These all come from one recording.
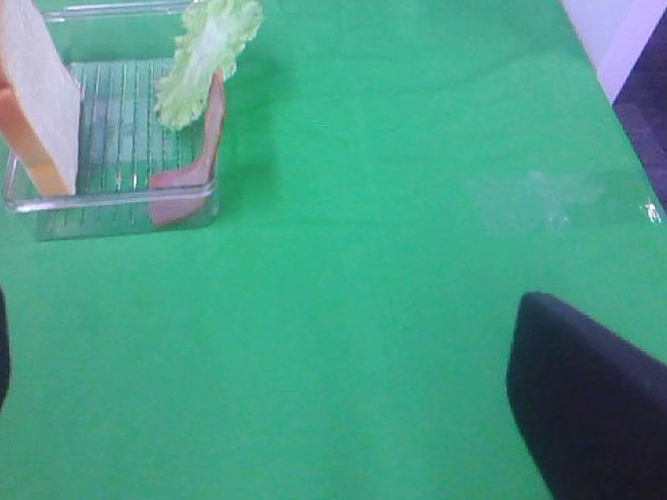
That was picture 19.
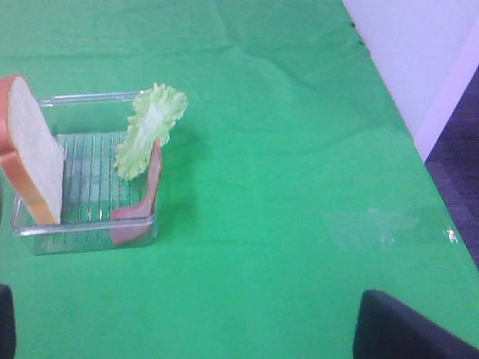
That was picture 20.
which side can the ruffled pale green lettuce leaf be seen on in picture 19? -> left
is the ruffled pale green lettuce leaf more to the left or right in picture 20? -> left
